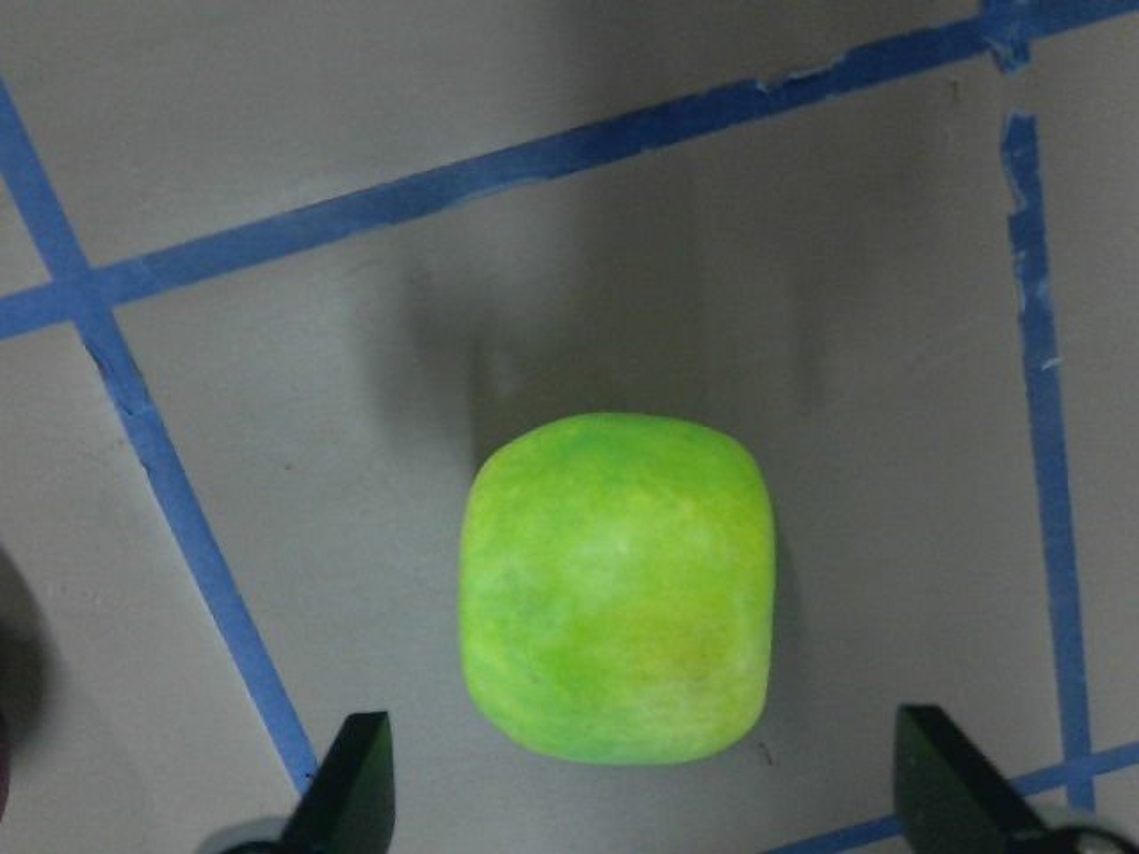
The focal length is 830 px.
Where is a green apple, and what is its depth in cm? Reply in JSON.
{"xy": [618, 570], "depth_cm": 16.4}
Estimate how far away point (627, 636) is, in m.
0.165
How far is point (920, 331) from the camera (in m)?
0.225
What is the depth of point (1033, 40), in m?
0.204
